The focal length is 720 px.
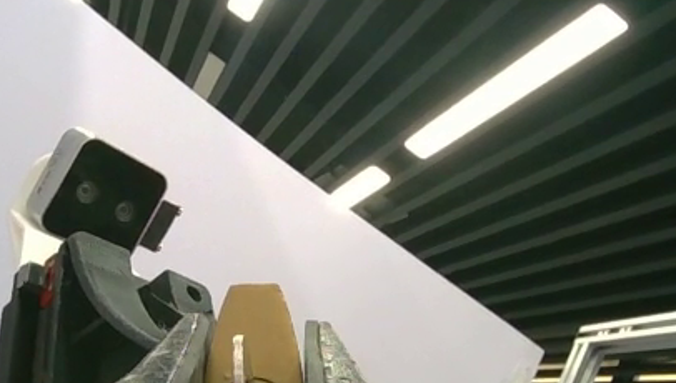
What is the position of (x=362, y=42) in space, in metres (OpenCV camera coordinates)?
(0.089, -0.579, 2.907)

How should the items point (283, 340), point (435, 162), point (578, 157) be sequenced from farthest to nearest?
point (435, 162), point (578, 157), point (283, 340)

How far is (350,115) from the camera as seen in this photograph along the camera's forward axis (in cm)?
320.8

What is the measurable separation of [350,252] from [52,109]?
434 mm

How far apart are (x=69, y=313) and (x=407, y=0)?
8.373 ft

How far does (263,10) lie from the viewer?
10.059 ft

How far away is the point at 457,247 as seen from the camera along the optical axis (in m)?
3.50

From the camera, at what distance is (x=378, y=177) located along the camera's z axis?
3.34m

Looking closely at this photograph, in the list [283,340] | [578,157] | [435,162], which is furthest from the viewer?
[435,162]

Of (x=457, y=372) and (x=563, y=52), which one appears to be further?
(x=563, y=52)

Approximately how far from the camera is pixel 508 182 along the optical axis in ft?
9.71

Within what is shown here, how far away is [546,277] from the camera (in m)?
3.39

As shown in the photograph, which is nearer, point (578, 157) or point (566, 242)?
point (578, 157)

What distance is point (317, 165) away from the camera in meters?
3.55

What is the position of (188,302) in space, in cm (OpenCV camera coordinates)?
(-5.4, 4.0, 25.7)

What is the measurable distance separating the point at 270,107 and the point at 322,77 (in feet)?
1.44

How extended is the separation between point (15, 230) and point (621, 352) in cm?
83.4

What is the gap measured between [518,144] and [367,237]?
182.6 centimetres

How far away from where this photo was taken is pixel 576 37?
215.9 cm

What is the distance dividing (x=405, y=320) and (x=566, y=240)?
2.27 metres

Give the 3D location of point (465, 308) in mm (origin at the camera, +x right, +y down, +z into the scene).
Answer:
(185, 173, 1061)

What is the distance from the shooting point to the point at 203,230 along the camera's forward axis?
926 mm
